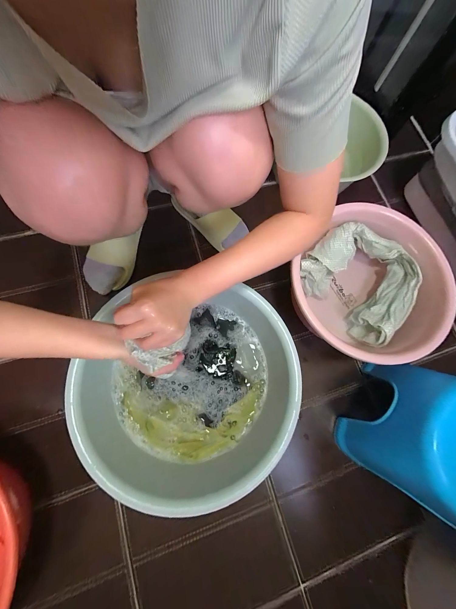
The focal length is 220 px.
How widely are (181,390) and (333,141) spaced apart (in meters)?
0.461

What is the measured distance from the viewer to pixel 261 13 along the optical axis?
0.480ft

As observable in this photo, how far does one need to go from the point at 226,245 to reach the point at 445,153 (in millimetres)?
582

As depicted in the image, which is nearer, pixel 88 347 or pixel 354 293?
pixel 88 347

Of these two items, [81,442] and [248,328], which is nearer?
[81,442]

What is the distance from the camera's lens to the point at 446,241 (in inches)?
23.04

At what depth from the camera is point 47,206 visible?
8.02 inches

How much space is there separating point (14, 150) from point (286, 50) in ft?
0.732

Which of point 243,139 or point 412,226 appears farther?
point 412,226

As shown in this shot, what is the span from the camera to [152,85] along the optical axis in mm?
165

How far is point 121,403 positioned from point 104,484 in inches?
5.40

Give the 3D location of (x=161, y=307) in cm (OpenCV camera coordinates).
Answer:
(-7.7, 0.4, 25.6)

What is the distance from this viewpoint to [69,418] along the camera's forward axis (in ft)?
1.153

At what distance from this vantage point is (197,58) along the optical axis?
0.164 m

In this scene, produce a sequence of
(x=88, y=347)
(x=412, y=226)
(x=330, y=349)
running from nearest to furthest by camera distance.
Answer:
(x=88, y=347), (x=412, y=226), (x=330, y=349)

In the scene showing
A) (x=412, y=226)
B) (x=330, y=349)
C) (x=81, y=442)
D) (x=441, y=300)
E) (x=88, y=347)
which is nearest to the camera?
(x=88, y=347)

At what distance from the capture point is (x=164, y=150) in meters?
0.238

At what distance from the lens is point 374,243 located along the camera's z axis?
20.33 inches

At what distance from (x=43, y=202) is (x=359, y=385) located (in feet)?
2.181

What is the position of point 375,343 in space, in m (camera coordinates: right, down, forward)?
(0.309, 0.083, 0.465)

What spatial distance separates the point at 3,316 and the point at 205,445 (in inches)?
15.08

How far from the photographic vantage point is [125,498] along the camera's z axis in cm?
33.0

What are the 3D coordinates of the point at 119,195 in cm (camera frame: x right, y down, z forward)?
(-11.2, -11.3, 23.0)
